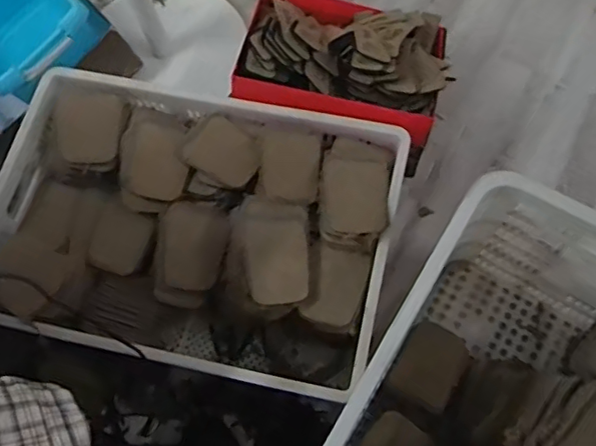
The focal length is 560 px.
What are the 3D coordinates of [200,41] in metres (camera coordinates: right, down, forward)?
(-0.199, -0.373, 1.162)

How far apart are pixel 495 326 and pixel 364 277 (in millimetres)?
290

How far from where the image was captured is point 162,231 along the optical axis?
87.5 cm

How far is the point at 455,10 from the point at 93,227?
2.756ft

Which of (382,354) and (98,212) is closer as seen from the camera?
(382,354)

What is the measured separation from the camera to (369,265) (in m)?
0.795

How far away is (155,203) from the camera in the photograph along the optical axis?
884 mm

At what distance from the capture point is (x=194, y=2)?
1.202 meters

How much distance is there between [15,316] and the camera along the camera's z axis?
2.643ft

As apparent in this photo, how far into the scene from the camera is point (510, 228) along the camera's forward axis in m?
0.770

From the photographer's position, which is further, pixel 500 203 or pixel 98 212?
pixel 98 212

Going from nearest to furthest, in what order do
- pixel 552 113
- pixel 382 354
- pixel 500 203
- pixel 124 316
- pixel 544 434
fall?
pixel 382 354 < pixel 544 434 < pixel 500 203 < pixel 124 316 < pixel 552 113

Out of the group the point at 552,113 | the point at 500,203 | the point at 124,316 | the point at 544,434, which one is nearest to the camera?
the point at 544,434

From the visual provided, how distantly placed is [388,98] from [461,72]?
0.971 feet

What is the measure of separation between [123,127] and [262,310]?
1.240ft

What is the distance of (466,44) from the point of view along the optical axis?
1.140 metres

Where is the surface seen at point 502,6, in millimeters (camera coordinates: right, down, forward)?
(436, -462, 1178)

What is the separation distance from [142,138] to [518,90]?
28.52 inches

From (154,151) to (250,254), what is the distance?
0.857 feet

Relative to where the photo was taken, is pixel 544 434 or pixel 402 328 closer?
pixel 402 328

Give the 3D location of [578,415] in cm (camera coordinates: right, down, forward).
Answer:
(34.5, 23.7, 67.3)

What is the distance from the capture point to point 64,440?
0.509m

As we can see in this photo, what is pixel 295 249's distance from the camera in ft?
2.544
